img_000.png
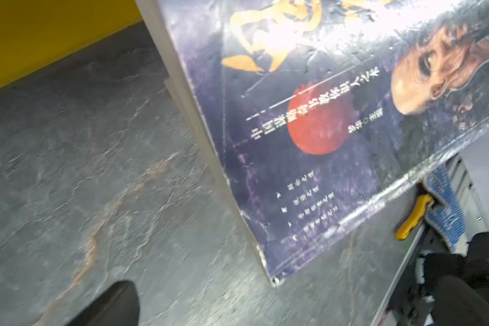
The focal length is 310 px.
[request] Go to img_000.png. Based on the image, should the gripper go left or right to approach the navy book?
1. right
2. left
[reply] 1
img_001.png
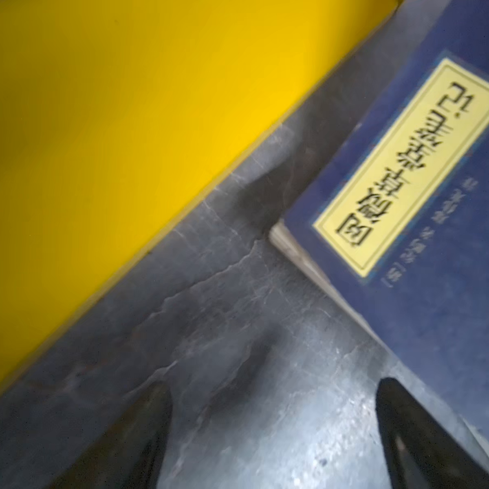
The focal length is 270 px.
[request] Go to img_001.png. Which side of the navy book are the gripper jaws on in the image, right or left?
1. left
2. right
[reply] 1
